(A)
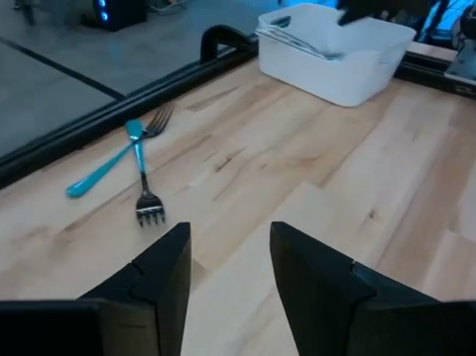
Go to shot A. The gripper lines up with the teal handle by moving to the left.
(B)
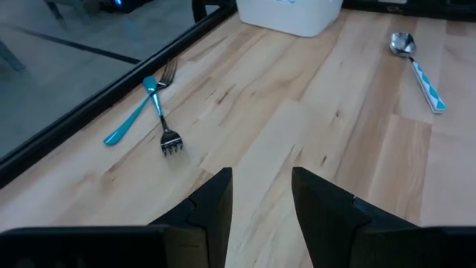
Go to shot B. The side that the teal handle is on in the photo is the left.
